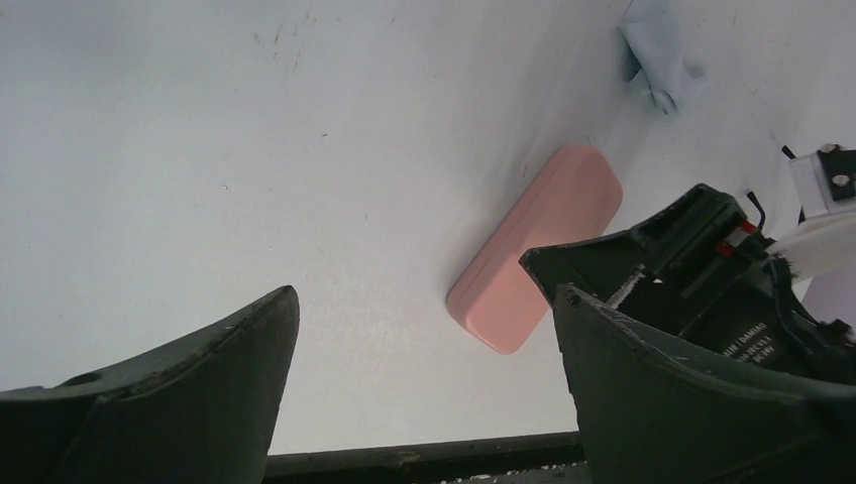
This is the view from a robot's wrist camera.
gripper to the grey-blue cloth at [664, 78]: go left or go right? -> right
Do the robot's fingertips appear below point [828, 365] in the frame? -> no
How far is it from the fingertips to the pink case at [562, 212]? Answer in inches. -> 7.7 in
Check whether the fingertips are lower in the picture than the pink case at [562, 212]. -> yes
